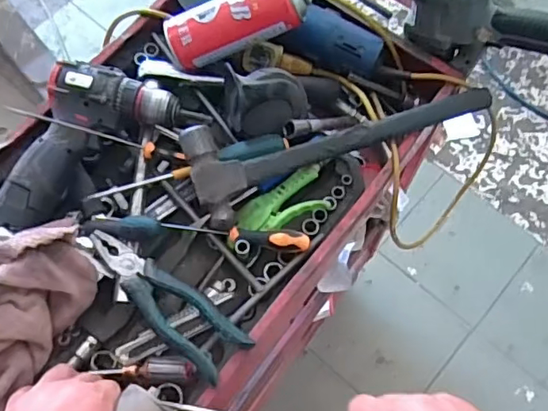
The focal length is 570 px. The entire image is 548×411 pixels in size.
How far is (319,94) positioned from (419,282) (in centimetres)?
81.2

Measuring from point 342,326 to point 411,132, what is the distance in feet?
2.599

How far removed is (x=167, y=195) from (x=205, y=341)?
176 mm

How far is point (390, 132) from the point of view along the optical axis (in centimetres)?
63.7

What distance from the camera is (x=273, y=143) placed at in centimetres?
64.5

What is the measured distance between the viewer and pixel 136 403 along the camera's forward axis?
50.5 cm

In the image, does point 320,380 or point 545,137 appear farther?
point 545,137

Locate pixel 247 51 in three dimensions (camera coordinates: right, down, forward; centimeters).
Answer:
(-3.2, -19.0, 69.9)

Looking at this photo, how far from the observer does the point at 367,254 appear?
125.3cm

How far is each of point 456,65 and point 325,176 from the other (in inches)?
8.53

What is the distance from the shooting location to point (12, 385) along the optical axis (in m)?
0.544

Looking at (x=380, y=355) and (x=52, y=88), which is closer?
(x=52, y=88)

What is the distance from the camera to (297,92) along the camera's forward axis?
652 millimetres

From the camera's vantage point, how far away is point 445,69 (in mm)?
691

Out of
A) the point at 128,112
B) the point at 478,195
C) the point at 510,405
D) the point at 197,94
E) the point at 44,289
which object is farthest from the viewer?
the point at 478,195

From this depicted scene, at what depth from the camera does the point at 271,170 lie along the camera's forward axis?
61.7 cm

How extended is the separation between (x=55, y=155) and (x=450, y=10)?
45.8cm

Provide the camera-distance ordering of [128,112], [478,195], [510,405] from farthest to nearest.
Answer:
1. [478,195]
2. [510,405]
3. [128,112]

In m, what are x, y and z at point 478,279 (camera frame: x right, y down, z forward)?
(0.514, 0.186, 1.404)

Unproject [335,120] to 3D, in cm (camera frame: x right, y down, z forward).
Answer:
(7.5, -10.4, 69.4)

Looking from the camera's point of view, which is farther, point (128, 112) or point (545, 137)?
point (545, 137)

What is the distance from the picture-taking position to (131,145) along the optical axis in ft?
2.156

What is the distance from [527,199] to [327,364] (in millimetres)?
686
